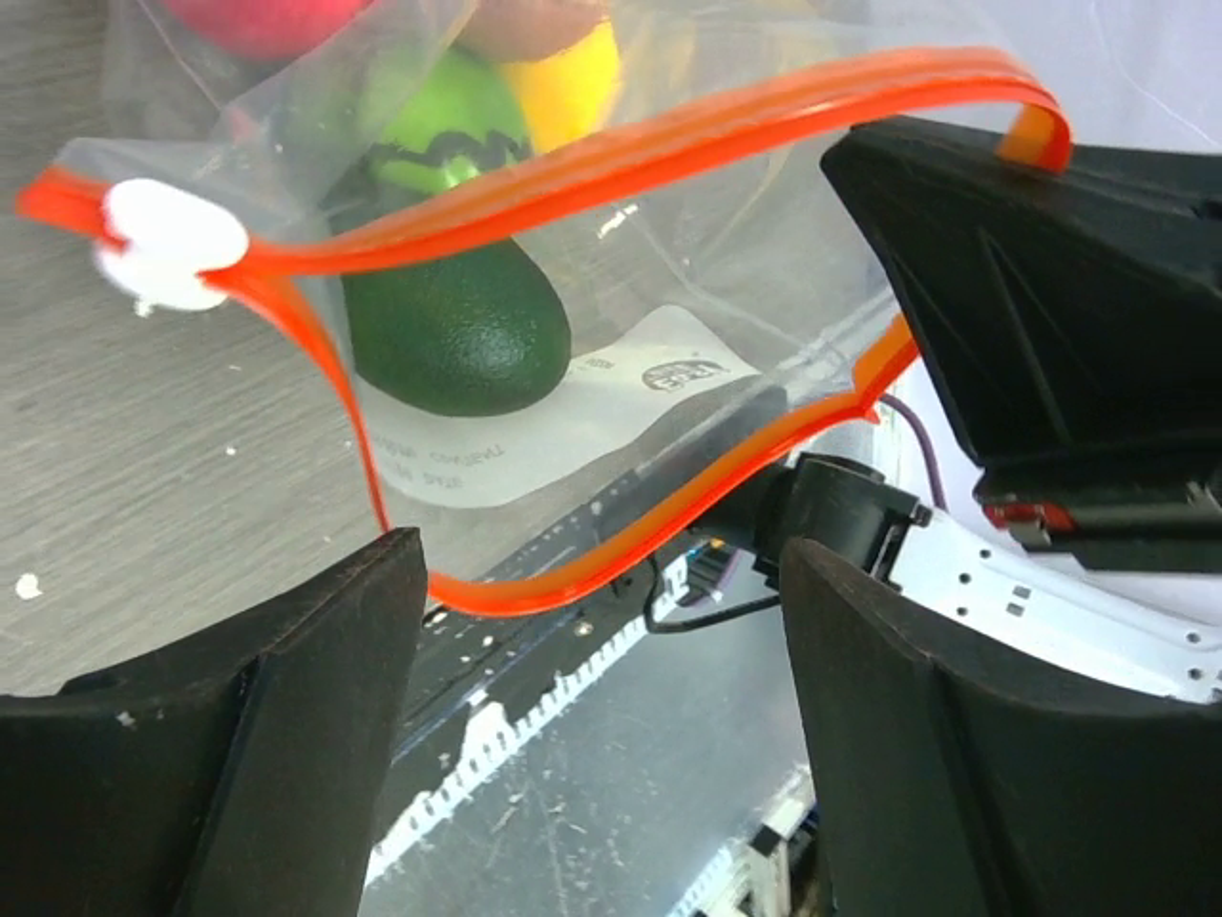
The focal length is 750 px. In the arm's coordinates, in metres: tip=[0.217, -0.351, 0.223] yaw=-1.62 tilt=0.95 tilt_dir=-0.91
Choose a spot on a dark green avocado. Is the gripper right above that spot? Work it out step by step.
Dark green avocado: at (464, 335)
Going straight down, the gripper lands at: (215, 385)
Offset right in the picture ≈ 0.027 m
Offset up in the picture ≈ 0.030 m
Picture right, in the arm's axes = (cos(yaw), sin(yaw)) = (cos(-1.62), sin(-1.62)) = (-0.049, -0.999)
Picture up, in the arm's axes = (-sin(yaw), cos(yaw)) = (0.999, -0.049)
Move = offset right · picture right + offset up · picture up = 0.027 · (-0.049, -0.999) + 0.030 · (0.999, -0.049) = (0.029, -0.028) m
Target = tip + move = (0.217, -0.351) + (0.029, -0.028) = (0.246, -0.379) m
Distance to move = √(0.029² + (-0.028)²) = 0.040 m
Lined up (within 0.02 m)? 0.040 ≥ 0.02, so no
